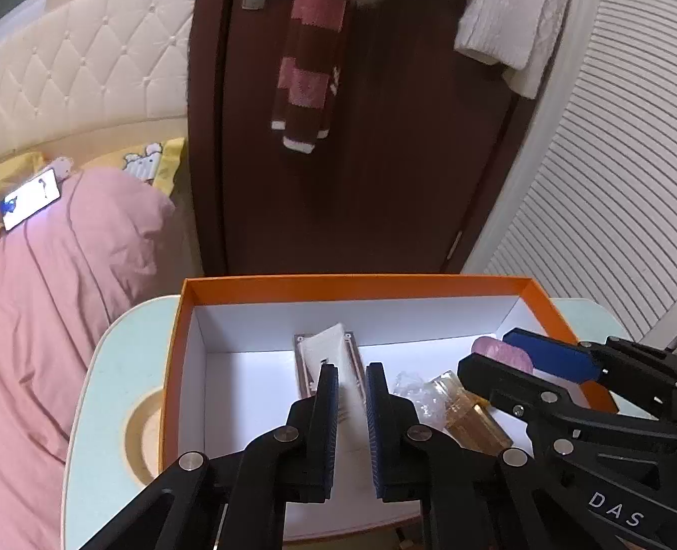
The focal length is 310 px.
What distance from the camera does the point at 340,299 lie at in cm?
17.4

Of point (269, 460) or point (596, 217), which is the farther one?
point (596, 217)

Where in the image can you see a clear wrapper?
[412,389]

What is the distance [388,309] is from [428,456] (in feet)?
0.416

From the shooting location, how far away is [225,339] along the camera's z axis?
176 millimetres

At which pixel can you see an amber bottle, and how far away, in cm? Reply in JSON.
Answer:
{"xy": [472, 419], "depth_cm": 15.8}

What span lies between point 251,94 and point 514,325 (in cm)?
59.8

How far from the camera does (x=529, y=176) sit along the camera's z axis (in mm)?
675

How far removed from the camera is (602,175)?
1.486 ft

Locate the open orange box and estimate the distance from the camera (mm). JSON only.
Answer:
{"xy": [352, 281], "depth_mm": 168}

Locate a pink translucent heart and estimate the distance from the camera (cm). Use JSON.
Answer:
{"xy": [500, 352], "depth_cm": 12.7}

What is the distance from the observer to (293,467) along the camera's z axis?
6.6cm

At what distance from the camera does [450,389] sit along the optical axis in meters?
0.163

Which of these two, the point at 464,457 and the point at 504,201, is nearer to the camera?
the point at 464,457

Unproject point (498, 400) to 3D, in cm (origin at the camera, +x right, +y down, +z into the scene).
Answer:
(6.5, 5.0, 10.6)

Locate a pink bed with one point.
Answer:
[25, 329]

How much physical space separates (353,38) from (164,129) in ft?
1.375

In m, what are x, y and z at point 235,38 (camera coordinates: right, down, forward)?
(-0.199, -0.452, 0.436)

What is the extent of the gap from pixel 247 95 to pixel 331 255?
1.593 ft

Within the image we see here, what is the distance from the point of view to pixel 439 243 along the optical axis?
887mm

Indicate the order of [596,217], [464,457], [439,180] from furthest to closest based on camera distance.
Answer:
[439,180] → [596,217] → [464,457]

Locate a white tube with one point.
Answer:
(336,359)

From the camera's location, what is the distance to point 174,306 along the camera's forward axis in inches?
8.14
